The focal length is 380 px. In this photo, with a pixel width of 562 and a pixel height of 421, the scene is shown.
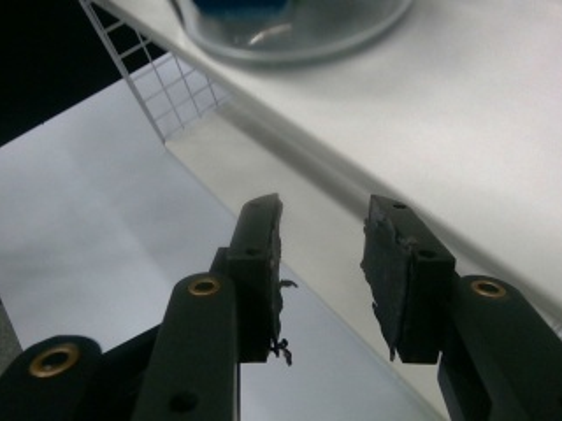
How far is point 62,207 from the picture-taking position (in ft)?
1.381

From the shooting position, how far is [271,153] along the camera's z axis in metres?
0.400

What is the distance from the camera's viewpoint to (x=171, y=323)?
0.061 meters

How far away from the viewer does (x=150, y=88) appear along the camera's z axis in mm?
522

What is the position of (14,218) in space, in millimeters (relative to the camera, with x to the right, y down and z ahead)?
(-294, 9, 423)

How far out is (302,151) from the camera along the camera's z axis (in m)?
0.393

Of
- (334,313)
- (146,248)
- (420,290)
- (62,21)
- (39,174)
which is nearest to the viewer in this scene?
(420,290)

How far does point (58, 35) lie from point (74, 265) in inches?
36.42

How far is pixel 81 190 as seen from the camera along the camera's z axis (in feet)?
1.416

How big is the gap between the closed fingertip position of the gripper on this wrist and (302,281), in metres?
0.220

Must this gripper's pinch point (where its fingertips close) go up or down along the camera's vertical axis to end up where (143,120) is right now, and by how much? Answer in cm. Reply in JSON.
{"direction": "up", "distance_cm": 12.1}

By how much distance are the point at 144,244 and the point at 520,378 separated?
36.4cm

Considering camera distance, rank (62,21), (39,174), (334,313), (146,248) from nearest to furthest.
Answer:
(334,313)
(146,248)
(39,174)
(62,21)

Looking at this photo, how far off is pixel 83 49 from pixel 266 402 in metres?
1.135

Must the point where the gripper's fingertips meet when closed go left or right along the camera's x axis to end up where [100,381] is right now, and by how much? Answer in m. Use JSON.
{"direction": "left", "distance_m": 0.038}

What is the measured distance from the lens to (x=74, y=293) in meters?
0.356

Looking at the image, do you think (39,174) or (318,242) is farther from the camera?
(39,174)

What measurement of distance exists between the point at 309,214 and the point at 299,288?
0.068 m

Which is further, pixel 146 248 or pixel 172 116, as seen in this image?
pixel 172 116

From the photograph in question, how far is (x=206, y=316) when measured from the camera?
6.3 centimetres

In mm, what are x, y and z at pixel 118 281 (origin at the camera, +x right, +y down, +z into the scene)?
(-151, 66, 357)

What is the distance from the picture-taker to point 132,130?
47.7 cm

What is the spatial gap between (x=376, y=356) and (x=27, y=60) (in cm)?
118.9

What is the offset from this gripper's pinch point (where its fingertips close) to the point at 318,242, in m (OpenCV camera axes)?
(0.023, 0.022, 0.218)

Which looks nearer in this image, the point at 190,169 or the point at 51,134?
the point at 190,169

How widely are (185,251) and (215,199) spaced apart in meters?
0.064

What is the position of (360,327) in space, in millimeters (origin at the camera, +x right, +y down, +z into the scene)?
(60, 87, 284)
